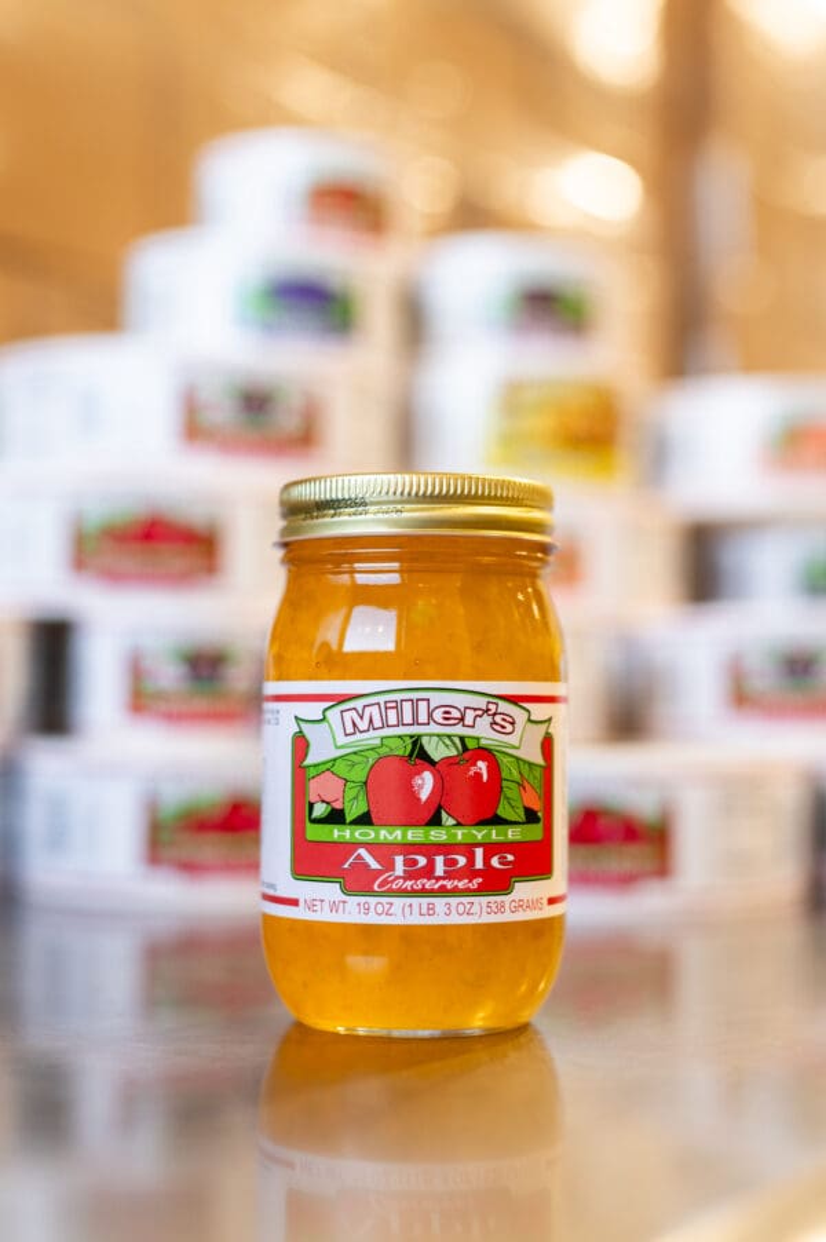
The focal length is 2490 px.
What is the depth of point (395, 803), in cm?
61.3
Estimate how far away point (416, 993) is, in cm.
62.0
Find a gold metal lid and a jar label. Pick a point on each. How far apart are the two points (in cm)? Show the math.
Gold metal lid: at (416, 506), depth: about 62.2 cm
Jar label: at (413, 800), depth: about 61.3 cm
Difference across the image: about 7.3 cm
Depth difference = 62.2 - 61.3 = 0.9 cm
Straight-line distance = sqrt(difference across the image^2 + depth difference^2) = sqrt(7.3^2 + 0.9^2) = 7.4 cm
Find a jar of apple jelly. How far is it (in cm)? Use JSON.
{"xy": [415, 755], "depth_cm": 61.0}
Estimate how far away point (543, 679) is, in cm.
63.5
